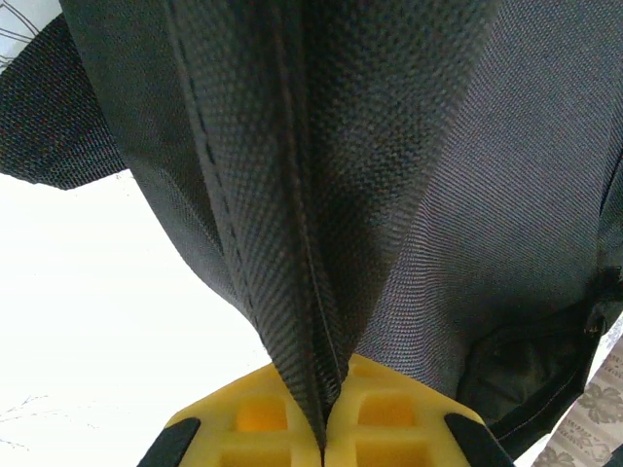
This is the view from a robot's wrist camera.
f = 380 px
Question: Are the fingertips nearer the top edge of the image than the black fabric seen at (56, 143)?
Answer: no

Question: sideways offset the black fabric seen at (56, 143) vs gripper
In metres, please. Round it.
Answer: 0.08 m left

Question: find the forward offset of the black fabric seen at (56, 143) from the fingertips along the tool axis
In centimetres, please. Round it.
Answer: 5 cm

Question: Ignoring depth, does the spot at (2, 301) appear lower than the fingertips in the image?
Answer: no

